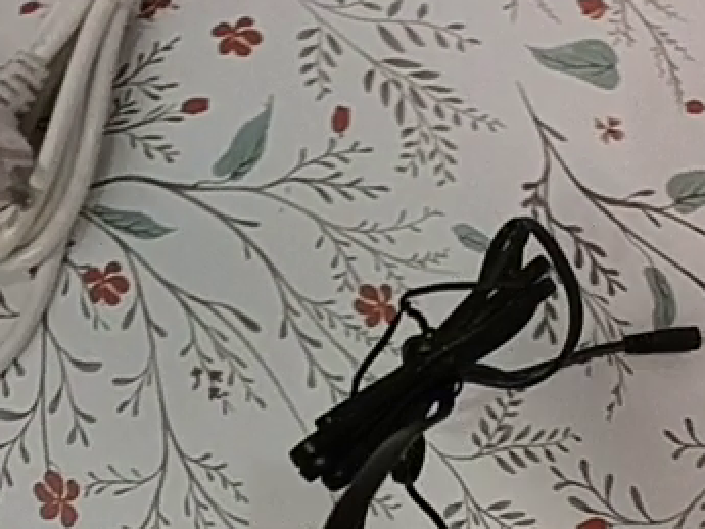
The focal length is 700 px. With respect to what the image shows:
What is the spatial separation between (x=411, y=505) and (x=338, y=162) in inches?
4.40

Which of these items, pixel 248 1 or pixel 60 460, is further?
pixel 248 1

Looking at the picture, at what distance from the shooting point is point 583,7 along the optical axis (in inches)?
9.34

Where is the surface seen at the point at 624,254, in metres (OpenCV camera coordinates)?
(0.091, -0.004, 0.222)

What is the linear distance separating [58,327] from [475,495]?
0.146 meters

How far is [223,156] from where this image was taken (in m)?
0.226

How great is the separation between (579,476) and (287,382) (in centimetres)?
9.9

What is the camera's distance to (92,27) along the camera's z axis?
215 mm

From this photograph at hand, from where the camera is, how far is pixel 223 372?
21.4 cm

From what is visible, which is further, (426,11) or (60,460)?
(426,11)

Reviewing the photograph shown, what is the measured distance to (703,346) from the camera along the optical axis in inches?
8.56

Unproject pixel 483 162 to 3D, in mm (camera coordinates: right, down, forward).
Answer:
(43, -34, 226)

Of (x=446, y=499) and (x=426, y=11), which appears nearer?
(x=446, y=499)

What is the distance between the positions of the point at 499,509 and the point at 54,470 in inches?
5.73

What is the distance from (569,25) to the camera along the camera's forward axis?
0.236 metres

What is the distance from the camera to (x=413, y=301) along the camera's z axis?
218 millimetres

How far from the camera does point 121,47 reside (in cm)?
23.2

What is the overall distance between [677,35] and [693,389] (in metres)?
0.130

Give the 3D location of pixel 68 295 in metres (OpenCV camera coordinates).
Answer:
(-0.094, 0.009, 0.217)

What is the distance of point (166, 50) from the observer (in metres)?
0.232

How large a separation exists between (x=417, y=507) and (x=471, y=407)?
1.40 inches
